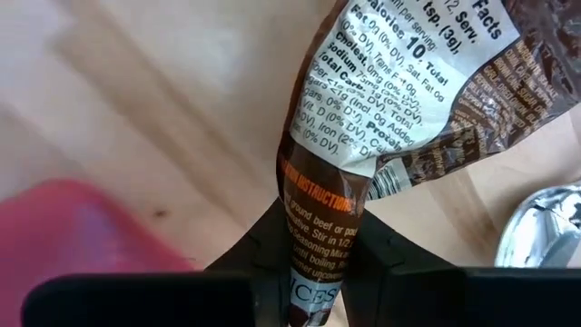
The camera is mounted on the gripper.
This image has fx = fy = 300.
depth reading for point (x=517, y=34)	0.07 metres
distance camera to point (x=310, y=149)	0.07 metres
Distance (point (x=343, y=252), point (x=467, y=15))	0.06 metres
Euclidean distance point (x=517, y=34) to point (x=83, y=227)	0.17 metres
point (x=343, y=252) depth (from camera)	0.07 metres
